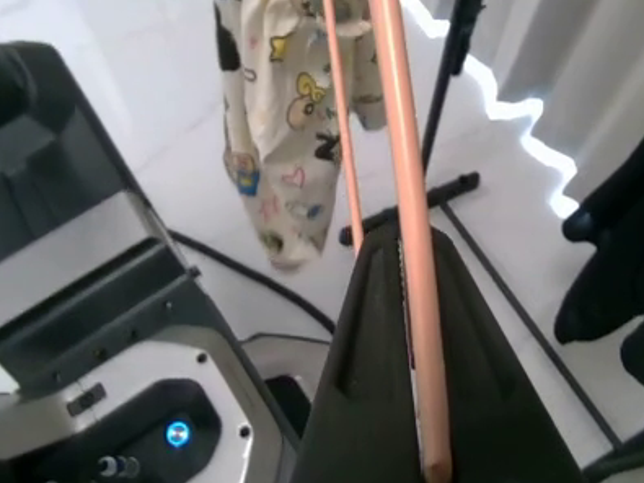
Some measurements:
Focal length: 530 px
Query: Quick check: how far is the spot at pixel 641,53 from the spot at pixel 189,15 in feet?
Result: Estimated: 4.0 ft.
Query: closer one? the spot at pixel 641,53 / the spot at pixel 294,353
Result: That would be the spot at pixel 294,353.
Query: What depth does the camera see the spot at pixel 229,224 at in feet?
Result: It's 4.3 ft away.
